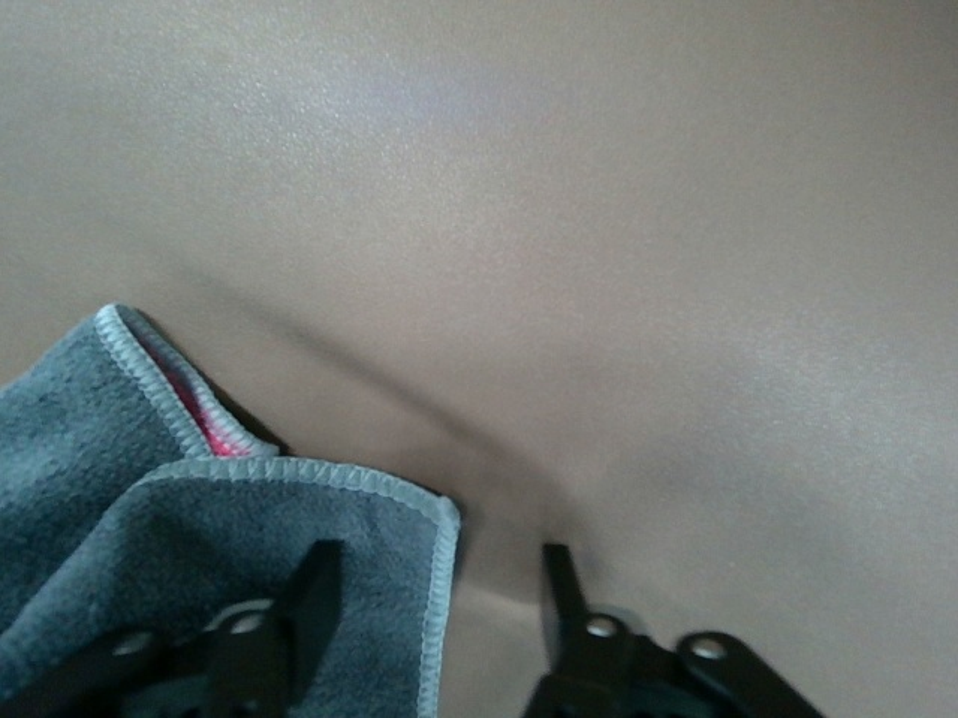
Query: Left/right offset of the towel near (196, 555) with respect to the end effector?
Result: My estimate is 55 mm to the left.
